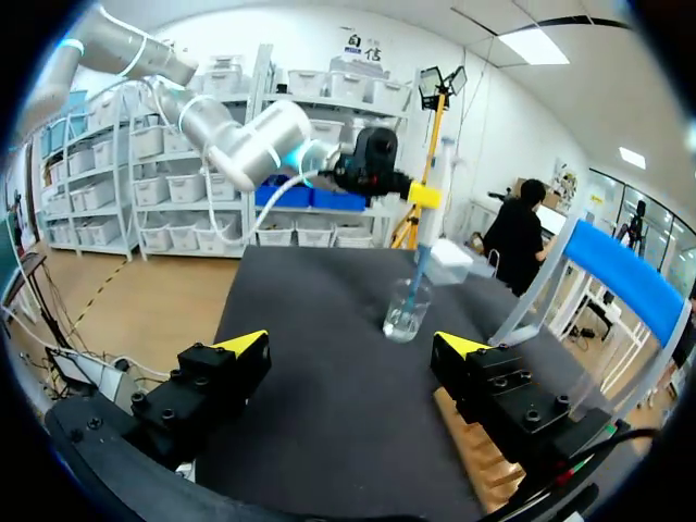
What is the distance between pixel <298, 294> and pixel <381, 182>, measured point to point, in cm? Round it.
~25cm
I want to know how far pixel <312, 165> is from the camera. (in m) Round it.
About 0.39m from the camera.
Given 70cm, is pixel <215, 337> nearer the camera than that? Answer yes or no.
yes
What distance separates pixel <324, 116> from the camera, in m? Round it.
About 1.77m.
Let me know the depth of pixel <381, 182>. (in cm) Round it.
The camera is 31cm from pixel <381, 182>.
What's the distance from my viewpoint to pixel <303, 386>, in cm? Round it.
25cm or so.
